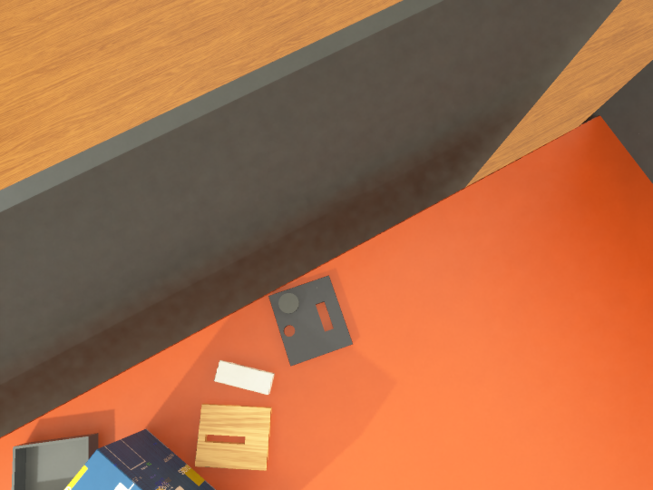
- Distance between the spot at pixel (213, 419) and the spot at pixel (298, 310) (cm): 20.9
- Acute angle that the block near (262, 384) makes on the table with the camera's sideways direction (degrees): 14
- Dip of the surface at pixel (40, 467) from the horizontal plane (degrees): 0
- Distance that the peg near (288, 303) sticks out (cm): 0.9
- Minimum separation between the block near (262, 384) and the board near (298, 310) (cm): 2.7
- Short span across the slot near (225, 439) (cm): 1.1
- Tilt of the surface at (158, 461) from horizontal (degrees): 90
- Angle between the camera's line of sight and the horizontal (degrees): 76
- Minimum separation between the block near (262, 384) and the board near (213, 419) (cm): 2.0
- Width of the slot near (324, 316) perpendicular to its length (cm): 1.5
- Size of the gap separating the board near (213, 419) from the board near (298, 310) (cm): 6.8
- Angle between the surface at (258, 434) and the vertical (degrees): 90
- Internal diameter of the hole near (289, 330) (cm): 1.8
